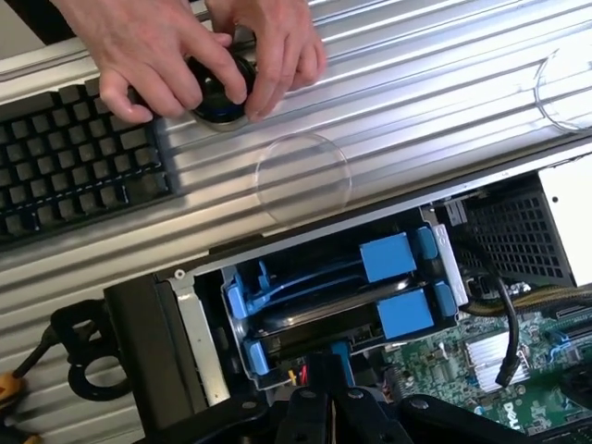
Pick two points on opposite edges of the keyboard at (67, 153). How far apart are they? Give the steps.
Actual size ≈ 12.4 cm
Endpoints: (49, 92), (88, 223)
Apparent size = √((88 - 49)² + (223 - 92)²) = 137 px
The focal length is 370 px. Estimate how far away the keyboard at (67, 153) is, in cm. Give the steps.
Depth = focal length · actual size / apparent size = 370 · 12.4 / 137 = 33.5 cm
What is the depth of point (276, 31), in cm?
28.2
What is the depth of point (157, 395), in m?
0.176
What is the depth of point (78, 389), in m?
0.322
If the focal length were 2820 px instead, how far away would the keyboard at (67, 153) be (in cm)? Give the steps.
Depth = focal length · actual size / apparent size = 2820 · 12.4 / 137 = 255.2 cm
